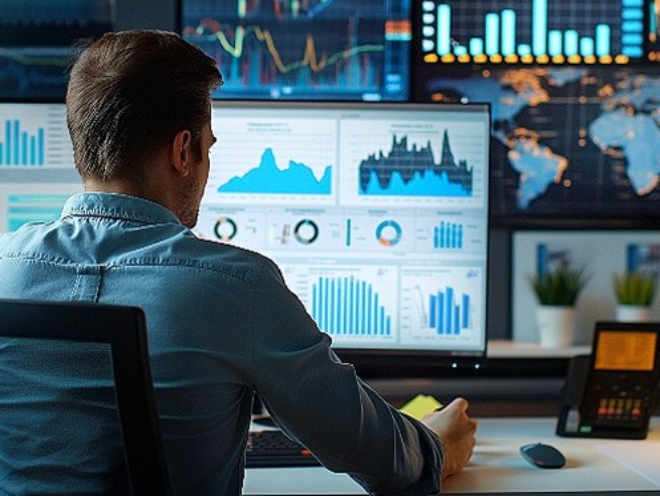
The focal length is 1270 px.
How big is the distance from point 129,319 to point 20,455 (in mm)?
245

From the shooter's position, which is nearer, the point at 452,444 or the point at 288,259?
the point at 452,444

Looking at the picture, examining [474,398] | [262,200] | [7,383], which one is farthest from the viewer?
[474,398]

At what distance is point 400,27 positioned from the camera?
2.87 meters

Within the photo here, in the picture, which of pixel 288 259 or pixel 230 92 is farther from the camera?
pixel 230 92

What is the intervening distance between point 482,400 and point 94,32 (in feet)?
4.49

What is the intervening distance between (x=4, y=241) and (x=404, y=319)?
958 millimetres

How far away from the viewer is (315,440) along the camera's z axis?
1588 millimetres

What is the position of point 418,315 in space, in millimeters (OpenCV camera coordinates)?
(164, 125, 2348)

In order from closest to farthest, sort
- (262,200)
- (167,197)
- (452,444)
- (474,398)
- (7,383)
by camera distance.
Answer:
1. (7,383)
2. (167,197)
3. (452,444)
4. (262,200)
5. (474,398)

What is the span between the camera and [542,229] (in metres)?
2.88

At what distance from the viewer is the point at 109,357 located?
1261 millimetres

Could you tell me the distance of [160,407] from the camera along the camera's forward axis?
57.2 inches

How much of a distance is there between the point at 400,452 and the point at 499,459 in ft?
1.68

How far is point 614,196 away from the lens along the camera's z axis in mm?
2929

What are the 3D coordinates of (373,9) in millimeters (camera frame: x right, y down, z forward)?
(99, -537, 2873)

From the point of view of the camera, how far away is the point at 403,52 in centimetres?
288

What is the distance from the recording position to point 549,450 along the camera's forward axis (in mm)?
2117

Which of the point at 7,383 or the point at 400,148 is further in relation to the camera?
the point at 400,148

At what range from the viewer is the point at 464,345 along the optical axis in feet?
7.71

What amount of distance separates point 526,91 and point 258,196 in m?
0.84

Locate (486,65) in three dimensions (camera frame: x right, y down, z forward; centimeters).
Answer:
(35, -41, 288)

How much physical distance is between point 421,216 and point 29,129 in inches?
29.5
